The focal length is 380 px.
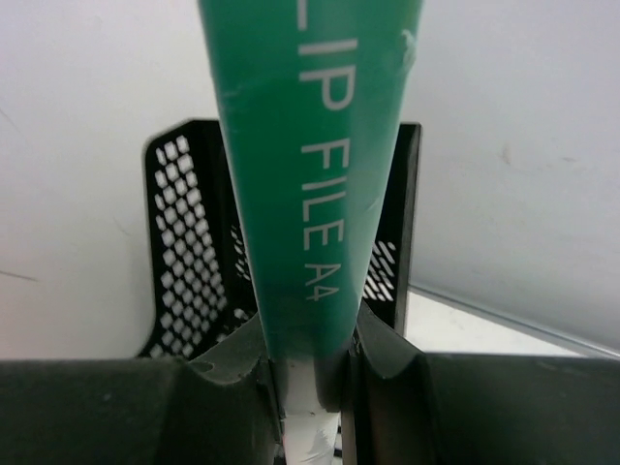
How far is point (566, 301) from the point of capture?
0.497 metres

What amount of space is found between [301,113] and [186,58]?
1.757ft

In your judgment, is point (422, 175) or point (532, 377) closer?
point (532, 377)

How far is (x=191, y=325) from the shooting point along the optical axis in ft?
1.522

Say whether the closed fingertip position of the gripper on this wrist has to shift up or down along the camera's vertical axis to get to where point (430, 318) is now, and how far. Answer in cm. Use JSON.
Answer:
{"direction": "down", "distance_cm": 8.8}

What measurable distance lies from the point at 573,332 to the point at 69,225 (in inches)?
25.49

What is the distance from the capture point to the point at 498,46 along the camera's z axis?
42.4cm

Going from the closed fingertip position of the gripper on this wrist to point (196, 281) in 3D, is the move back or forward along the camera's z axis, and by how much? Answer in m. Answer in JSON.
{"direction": "forward", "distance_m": 0.317}

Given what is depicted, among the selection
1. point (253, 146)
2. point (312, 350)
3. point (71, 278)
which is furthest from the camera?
point (71, 278)

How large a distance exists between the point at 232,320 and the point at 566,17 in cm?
52.4

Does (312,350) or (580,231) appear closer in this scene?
(312,350)

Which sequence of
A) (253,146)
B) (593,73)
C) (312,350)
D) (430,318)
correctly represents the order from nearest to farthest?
1. (253,146)
2. (312,350)
3. (593,73)
4. (430,318)

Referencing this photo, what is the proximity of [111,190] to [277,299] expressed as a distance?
0.467 meters

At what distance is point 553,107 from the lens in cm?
42.0

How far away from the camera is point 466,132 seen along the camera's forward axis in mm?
484

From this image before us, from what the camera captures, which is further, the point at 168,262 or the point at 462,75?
the point at 462,75

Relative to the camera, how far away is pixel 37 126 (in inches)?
15.23

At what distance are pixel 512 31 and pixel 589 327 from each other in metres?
0.378

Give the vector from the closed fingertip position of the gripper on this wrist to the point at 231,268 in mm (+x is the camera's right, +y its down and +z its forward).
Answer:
(-112, 22, 369)

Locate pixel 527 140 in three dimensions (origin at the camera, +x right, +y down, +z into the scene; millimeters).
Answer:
(253, -112, 448)

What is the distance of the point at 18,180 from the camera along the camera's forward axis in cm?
38.5

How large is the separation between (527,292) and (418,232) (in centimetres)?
17.2

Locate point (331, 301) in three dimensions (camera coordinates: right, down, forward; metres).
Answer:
(0.003, 0.013, 0.076)

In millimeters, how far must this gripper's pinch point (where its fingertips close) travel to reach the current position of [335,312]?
70

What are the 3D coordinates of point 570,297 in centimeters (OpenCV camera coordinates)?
(33.3, 8.2, 49.1)

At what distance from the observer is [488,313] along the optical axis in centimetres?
53.8

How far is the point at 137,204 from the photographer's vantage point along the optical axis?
499 millimetres
